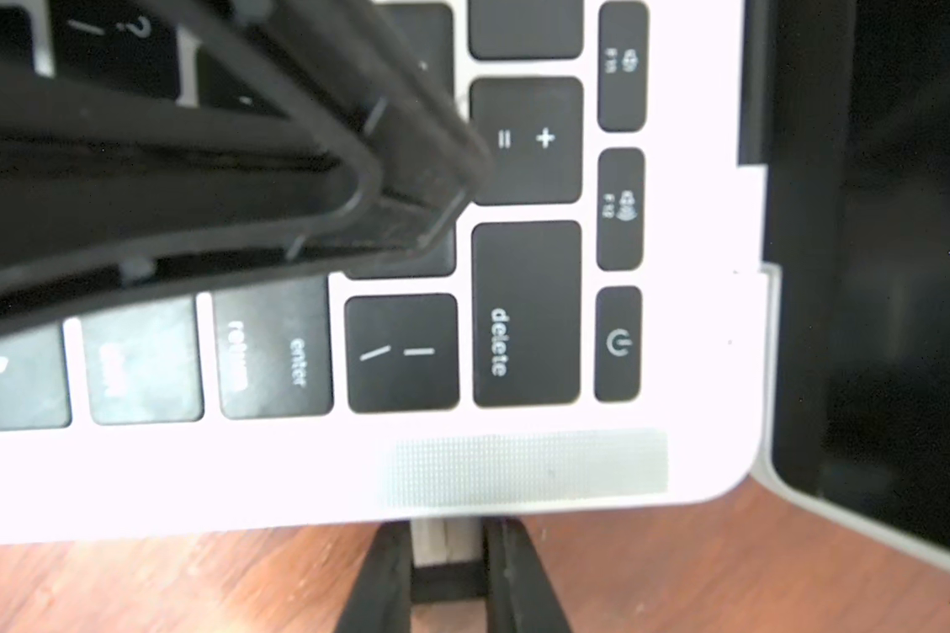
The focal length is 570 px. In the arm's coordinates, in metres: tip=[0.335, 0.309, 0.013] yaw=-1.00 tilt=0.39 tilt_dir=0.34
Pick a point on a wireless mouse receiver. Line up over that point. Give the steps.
Wireless mouse receiver: at (446, 564)
Spot straight below the gripper: (468, 561)
Offset right in the picture ≈ -0.004 m
Offset up in the picture ≈ 0.001 m
Picture right, in the arm's axes = (cos(yaw), sin(yaw)) = (cos(-1.00), sin(-1.00)) = (0.540, -0.841)
Picture up, in the arm's axes = (-sin(yaw), cos(yaw)) = (0.841, 0.540)
Move = offset right × picture right + offset up × picture up = -0.004 × (0.540, -0.841) + 0.001 × (0.841, 0.540) = (-0.001, 0.004) m
New position = tip + move = (0.335, 0.309) + (-0.001, 0.004) = (0.334, 0.313) m
Distance to move = √((-0.001)² + 0.004²) = 0.004 m
Lined up before the move (within 0.02 m)? 0.004 < 0.02, so yes
